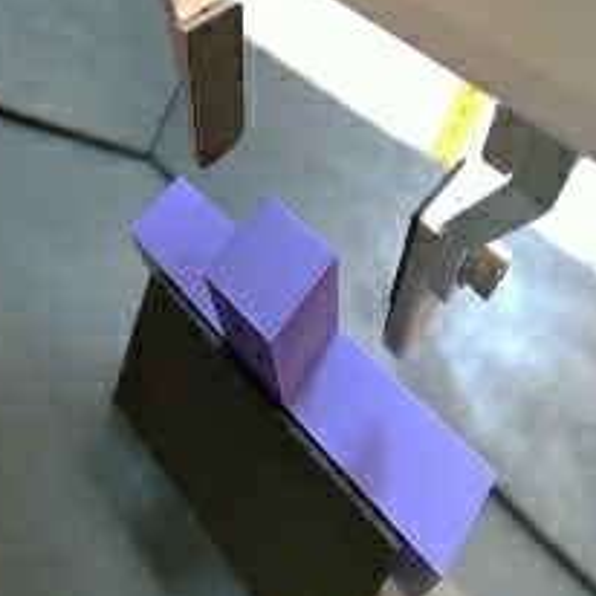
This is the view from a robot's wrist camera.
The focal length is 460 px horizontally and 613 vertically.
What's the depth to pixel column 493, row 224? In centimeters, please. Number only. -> 10.0
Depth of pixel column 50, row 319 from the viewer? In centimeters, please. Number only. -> 21.0
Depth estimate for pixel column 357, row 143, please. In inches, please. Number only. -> 19.7
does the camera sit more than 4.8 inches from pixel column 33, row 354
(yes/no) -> yes
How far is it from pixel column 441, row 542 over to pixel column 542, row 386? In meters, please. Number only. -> 0.277
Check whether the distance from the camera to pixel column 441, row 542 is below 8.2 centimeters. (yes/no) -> no
